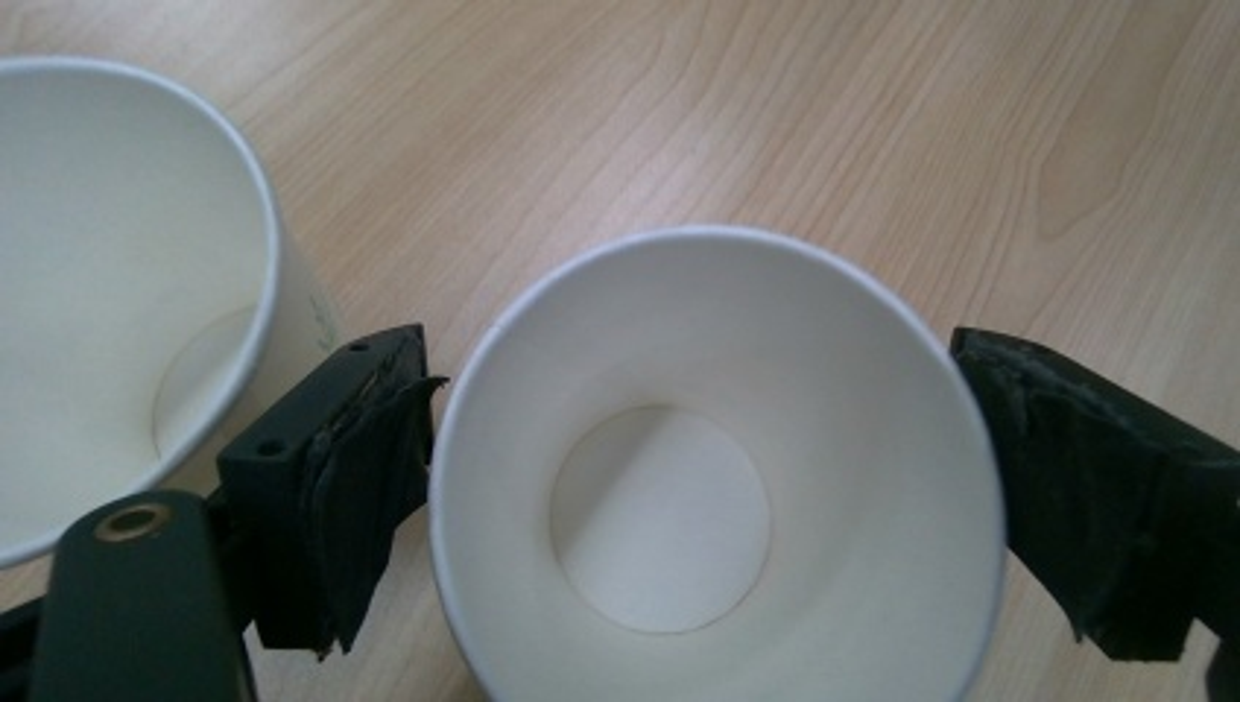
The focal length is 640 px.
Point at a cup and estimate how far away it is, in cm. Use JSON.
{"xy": [717, 507], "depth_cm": 12.9}
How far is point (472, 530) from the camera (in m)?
0.09
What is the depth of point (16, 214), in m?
0.11
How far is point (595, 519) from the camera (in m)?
0.13
